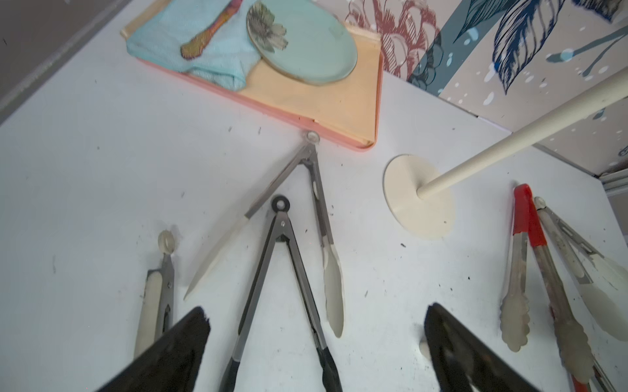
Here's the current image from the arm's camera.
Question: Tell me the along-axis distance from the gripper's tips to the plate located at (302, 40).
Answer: 410 mm from the fingertips.

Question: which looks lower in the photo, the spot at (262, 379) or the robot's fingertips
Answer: The spot at (262, 379) is lower in the photo.

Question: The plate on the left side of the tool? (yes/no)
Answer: yes

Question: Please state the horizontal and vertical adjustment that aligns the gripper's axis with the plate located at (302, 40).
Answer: It's 19 mm to the left and 137 mm up.

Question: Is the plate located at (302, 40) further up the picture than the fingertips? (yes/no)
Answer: Yes.

